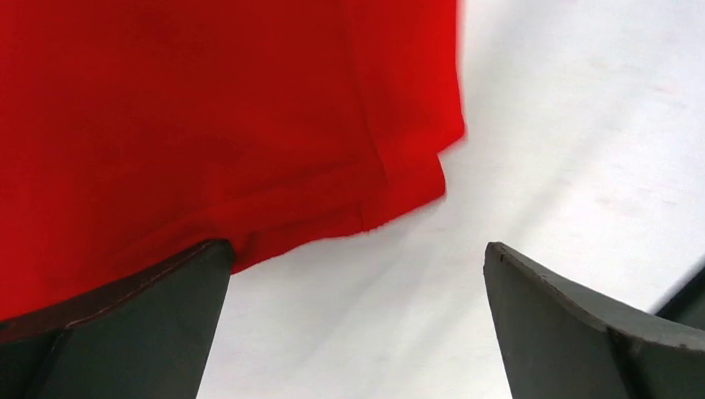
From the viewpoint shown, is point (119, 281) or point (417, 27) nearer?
point (119, 281)

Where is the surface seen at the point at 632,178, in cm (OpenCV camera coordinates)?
(12.9, -1.0, 19.3)

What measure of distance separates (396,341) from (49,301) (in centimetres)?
13.6

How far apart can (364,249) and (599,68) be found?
11.3 cm

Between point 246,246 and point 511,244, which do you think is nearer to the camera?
point 246,246

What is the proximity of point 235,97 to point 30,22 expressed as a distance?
51 millimetres

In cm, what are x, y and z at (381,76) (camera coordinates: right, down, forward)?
(0.9, -3.8, 13.4)

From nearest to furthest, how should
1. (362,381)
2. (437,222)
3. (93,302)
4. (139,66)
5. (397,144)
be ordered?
(93,302) < (139,66) < (397,144) < (437,222) < (362,381)

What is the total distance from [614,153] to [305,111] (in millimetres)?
137

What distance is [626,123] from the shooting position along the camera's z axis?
0.177 metres

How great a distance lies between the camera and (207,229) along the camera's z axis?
0.144 meters

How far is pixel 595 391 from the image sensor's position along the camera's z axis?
7.3cm

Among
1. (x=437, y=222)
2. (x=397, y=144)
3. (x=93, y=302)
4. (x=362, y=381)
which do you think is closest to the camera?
(x=93, y=302)

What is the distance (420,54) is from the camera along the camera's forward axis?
134 millimetres

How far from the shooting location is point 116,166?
130 mm

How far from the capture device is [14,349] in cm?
6.2

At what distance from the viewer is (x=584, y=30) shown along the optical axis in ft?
0.496

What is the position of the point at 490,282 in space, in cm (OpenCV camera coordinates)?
(4.6, 2.7, 14.1)

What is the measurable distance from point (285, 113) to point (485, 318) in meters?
0.144

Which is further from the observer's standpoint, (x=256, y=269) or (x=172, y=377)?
(x=256, y=269)

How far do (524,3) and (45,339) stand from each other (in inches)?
6.04

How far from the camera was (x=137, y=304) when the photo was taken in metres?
0.093

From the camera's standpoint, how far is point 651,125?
0.593ft
